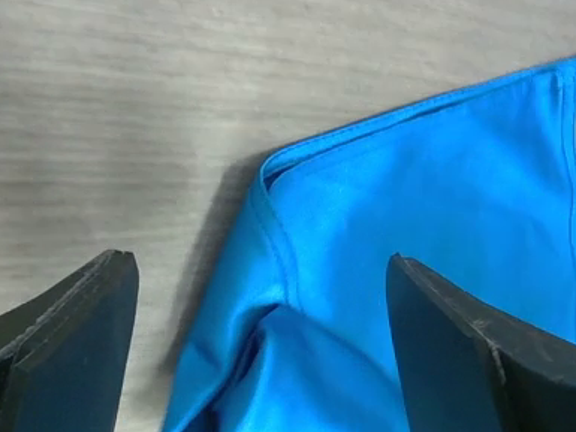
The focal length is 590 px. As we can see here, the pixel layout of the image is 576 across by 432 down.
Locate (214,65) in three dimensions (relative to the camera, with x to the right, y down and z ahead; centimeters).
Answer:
(-2.4, -4.9, 18.8)

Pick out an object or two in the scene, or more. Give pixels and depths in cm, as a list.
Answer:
- napkin (437, 242): 25.4 cm

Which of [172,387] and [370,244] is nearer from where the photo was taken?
[172,387]

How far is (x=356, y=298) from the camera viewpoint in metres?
0.237

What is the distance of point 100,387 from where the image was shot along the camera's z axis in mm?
118

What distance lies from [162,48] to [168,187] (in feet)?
0.144

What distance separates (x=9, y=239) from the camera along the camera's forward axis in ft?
0.557

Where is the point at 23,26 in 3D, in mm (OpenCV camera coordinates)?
(-73, -52, 158)

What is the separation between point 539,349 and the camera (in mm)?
86

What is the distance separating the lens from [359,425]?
21.8 cm

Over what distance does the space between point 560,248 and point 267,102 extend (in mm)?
181

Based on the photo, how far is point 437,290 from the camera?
0.116 m

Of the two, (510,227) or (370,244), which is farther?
(510,227)

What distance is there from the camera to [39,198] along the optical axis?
0.562 feet

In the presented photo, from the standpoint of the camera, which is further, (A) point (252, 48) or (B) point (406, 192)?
(B) point (406, 192)

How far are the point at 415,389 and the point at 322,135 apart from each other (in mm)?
111

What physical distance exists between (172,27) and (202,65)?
0.015 meters

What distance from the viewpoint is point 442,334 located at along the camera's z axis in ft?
0.346
